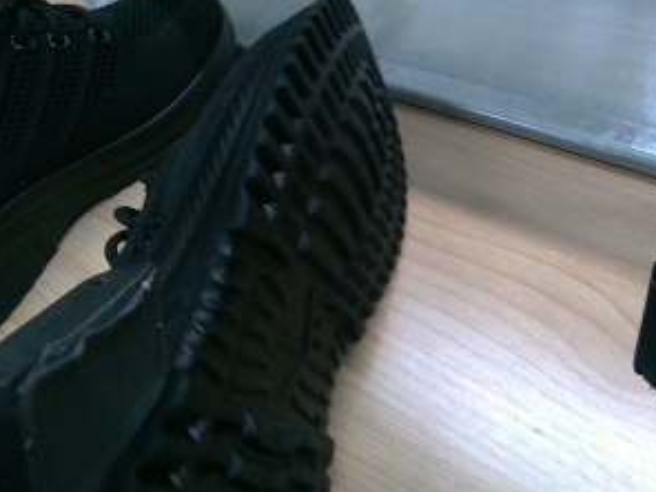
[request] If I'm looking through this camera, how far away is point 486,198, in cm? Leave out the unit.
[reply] 22.6
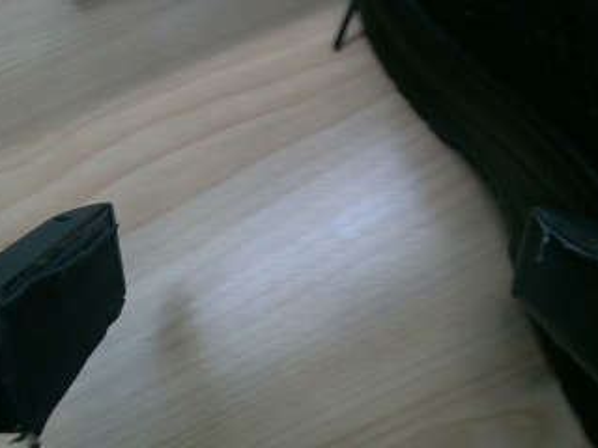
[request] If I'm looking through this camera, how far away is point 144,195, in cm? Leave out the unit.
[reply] 12.8
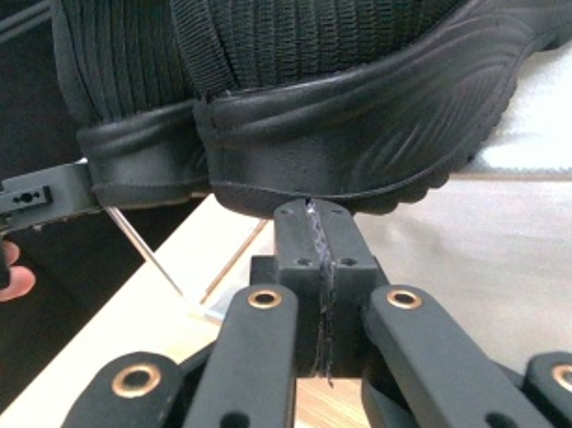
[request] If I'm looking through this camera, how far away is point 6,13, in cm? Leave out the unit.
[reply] 104.8
